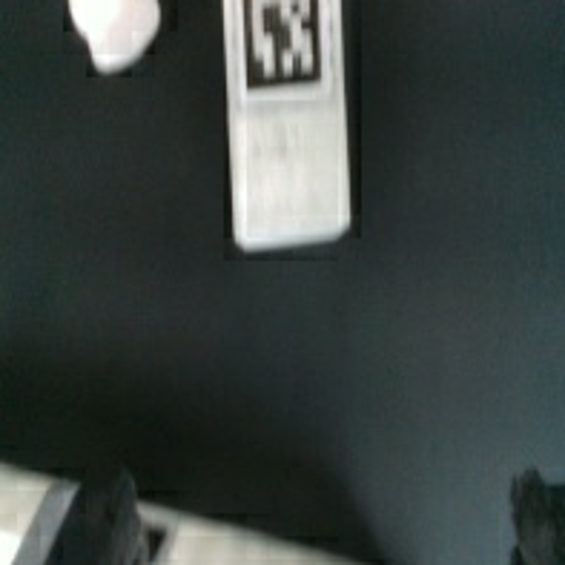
The depth of the surface at <55, 265> is 14.7 centimeters.
The estimated distance from the surface at <21, 486> to the surface at <322, 374> is 9.3 centimeters.
Taking depth into account, the surface at <268, 296> and the surface at <391, 325> are 4.1 centimeters apart.
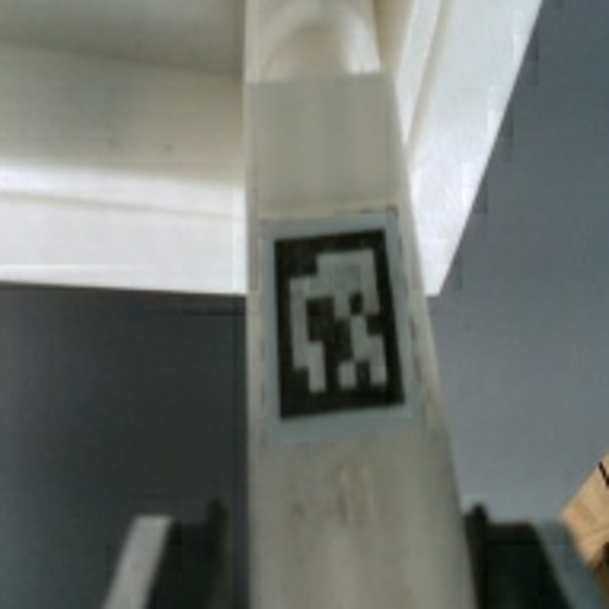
The depth of the surface at <607, 84> is 16.1 centimeters.
The estimated distance from the surface at <62, 578> to the surface at <607, 84> is 34.4 centimeters.
Taking depth into account, the surface at <498, 231> and the surface at <307, 553> are 15.2 centimeters apart.
